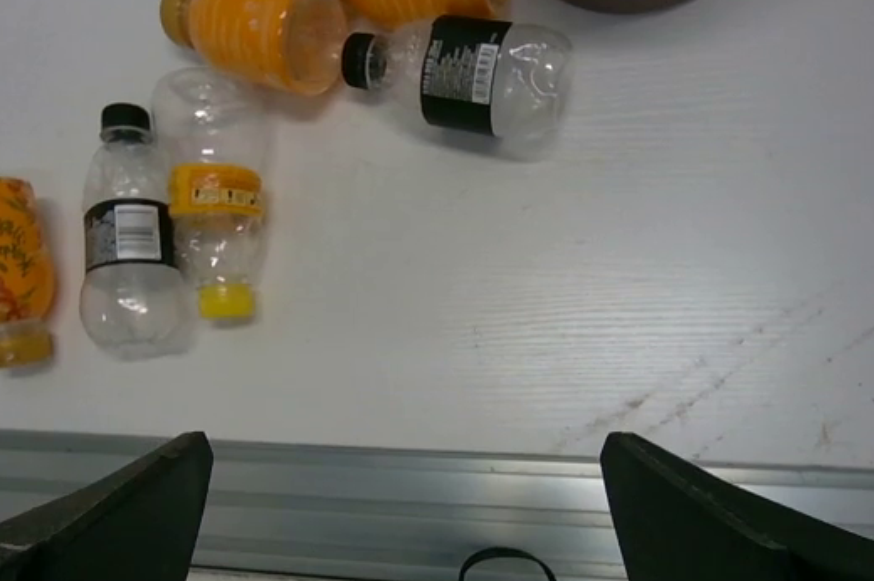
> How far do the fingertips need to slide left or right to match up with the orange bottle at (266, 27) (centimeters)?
left 7.7cm
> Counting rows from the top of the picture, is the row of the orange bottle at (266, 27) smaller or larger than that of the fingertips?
smaller
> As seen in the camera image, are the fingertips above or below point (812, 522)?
above
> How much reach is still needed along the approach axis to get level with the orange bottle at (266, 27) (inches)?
about 11.6in
